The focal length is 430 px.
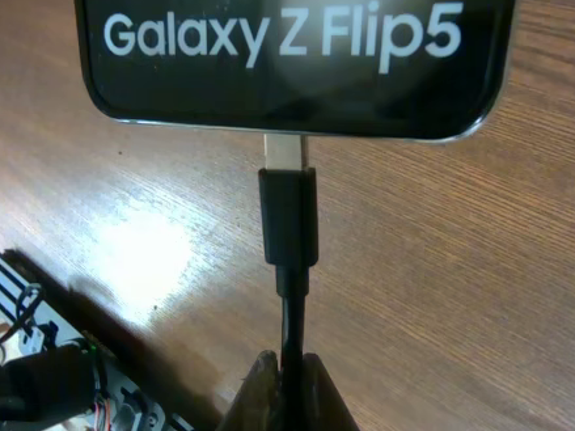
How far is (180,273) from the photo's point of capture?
0.371m

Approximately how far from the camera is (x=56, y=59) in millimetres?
458

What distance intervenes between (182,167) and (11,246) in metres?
0.277

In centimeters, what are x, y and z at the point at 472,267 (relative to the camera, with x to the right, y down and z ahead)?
(11.3, 3.2, 25.8)

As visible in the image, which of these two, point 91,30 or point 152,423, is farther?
point 152,423

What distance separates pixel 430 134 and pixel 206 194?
31.1 cm

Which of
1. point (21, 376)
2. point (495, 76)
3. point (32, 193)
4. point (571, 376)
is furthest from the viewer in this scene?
point (32, 193)

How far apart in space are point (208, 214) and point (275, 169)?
0.281 meters

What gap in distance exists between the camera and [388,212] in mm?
283

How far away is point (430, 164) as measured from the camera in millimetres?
271

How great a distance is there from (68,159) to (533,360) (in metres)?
0.448

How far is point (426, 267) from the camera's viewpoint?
0.889 ft

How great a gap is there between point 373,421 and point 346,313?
0.074 m

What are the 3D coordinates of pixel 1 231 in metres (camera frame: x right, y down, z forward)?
(-0.340, 0.019, 0.508)

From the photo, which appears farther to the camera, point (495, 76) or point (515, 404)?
point (515, 404)

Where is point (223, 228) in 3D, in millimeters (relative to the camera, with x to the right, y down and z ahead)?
(-52, 11, 349)

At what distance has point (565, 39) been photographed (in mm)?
235

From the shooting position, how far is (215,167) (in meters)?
0.354

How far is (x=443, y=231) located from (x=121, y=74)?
0.764 ft

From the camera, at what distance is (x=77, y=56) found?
17.37 inches

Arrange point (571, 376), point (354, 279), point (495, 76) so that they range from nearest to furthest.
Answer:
point (495, 76) < point (571, 376) < point (354, 279)

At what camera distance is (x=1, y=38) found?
1.674 ft

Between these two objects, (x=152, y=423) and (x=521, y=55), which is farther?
(x=152, y=423)
